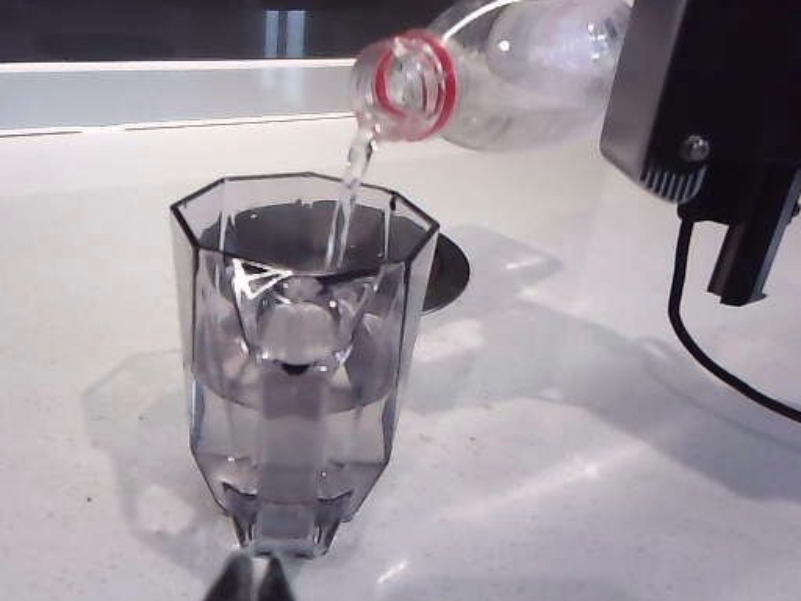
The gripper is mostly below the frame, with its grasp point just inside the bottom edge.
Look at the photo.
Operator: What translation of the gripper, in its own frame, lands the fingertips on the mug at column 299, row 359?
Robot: right 0.1 centimeters / down 2.5 centimeters / forward 9.0 centimeters
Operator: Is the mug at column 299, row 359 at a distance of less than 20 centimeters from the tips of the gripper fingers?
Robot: yes
